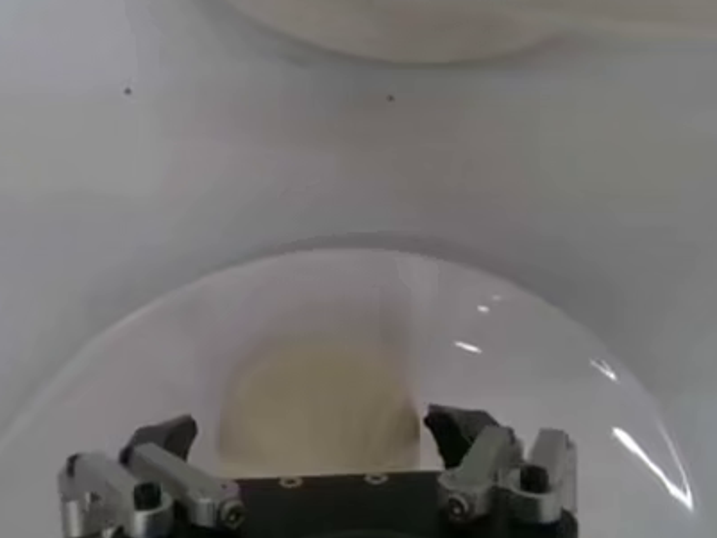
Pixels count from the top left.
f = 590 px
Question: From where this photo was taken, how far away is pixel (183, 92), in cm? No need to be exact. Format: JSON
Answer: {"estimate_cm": 24}

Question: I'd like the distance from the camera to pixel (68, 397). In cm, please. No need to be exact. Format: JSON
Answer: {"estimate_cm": 20}

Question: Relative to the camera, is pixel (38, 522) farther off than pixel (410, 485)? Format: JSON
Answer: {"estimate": true}

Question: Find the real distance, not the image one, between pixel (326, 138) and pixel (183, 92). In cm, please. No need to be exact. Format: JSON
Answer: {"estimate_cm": 6}

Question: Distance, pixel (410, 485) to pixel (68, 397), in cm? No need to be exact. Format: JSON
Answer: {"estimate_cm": 13}

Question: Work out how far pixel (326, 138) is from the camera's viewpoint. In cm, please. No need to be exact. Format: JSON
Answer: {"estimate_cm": 25}

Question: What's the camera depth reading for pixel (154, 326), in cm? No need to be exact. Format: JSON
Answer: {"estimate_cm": 21}

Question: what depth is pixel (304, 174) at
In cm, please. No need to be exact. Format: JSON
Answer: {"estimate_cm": 25}

